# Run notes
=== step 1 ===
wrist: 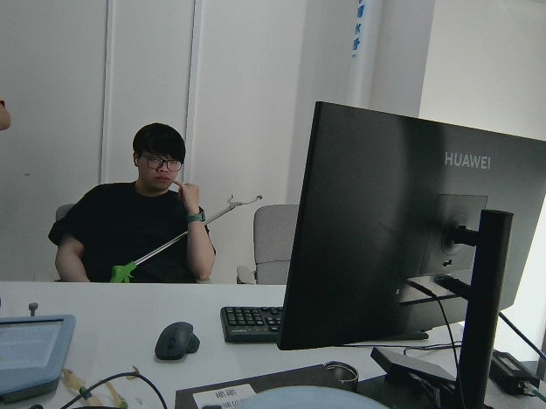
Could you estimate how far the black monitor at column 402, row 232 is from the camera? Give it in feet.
1.8 feet
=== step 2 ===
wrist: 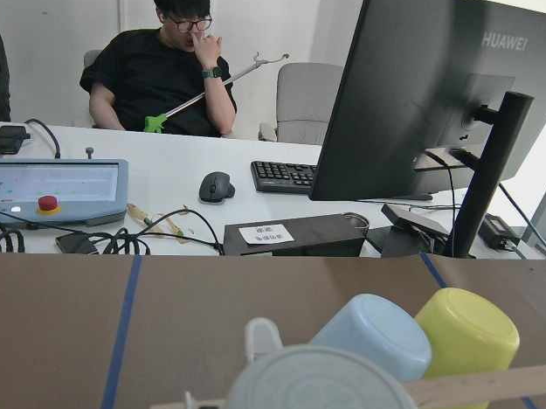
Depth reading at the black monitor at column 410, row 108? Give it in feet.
2.0 feet
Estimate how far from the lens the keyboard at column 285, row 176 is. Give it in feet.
3.2 feet
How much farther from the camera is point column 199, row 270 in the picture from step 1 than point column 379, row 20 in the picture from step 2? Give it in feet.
3.2 feet
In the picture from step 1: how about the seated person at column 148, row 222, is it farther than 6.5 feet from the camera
No
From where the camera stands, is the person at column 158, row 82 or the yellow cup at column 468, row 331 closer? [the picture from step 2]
The yellow cup
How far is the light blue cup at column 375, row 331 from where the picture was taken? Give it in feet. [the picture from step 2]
0.7 feet
